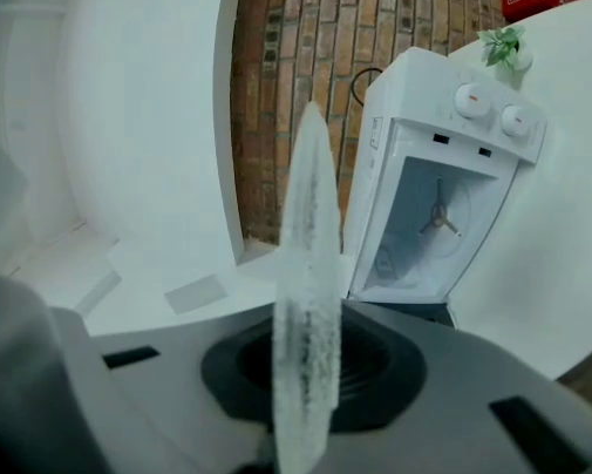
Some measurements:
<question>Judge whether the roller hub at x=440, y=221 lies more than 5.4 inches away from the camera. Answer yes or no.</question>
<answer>yes</answer>
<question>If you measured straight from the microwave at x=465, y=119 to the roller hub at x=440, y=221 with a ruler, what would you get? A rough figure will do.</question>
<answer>about 11 inches</answer>
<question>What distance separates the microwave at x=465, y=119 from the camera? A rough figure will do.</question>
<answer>about 4 inches</answer>
